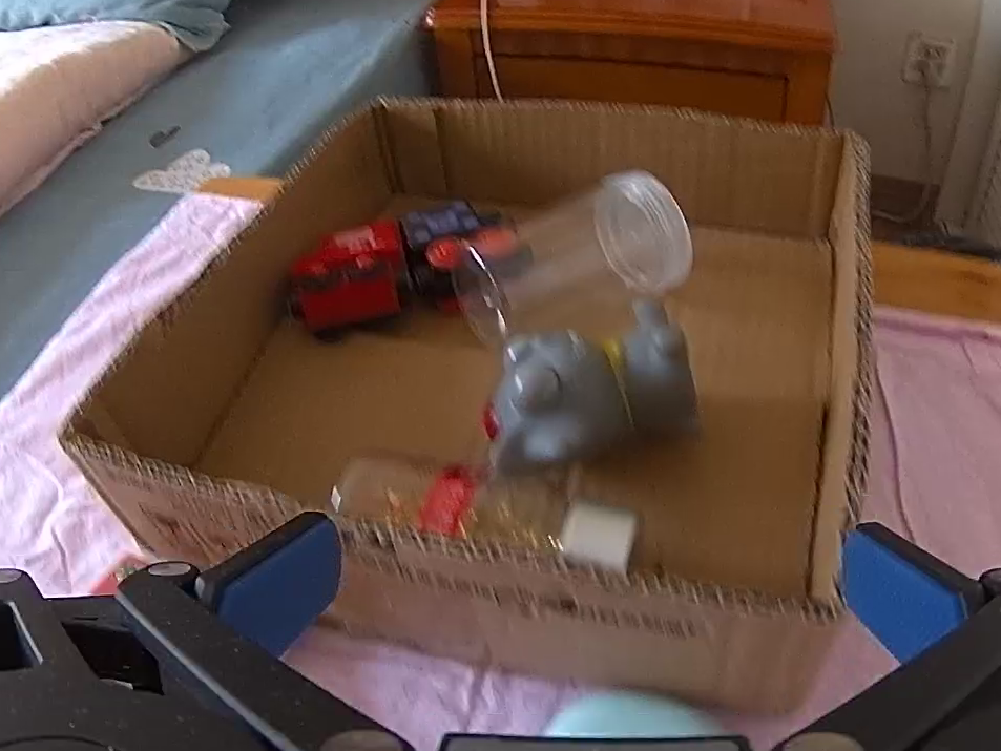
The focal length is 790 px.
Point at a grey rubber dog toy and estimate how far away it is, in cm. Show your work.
Position in the image: (570, 398)
Edge pixels: (488, 411), (688, 360)
Span in the image = sqrt((688 - 488)^2 + (411 - 360)^2) = 206 px
Real span ≈ 6.9 cm
Distance from the camera = focal length * real span / span in the image = 790 * 6.9 / 206 = 26.5 cm
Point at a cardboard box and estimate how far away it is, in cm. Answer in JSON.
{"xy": [227, 421], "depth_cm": 30.5}
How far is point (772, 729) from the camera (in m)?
0.219
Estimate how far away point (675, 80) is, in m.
0.859
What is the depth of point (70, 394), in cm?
34.0
